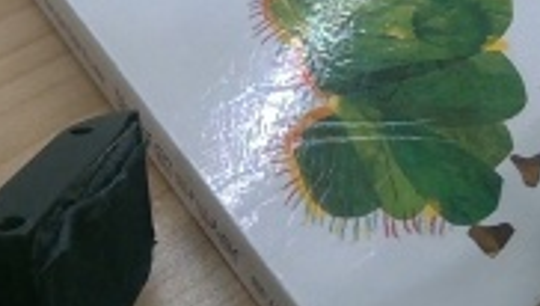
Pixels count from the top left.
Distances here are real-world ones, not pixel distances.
* **the spot at pixel (348, 209) to the spot at pixel (333, 78) dist:** 2 centimeters
* **3D dist the spot at pixel (241, 28) to the spot at pixel (224, 295):** 5 centimeters
* **the spot at pixel (538, 200) depth from viewpoint:** 10 centimeters
* **the spot at pixel (333, 78) z-depth:** 11 centimeters
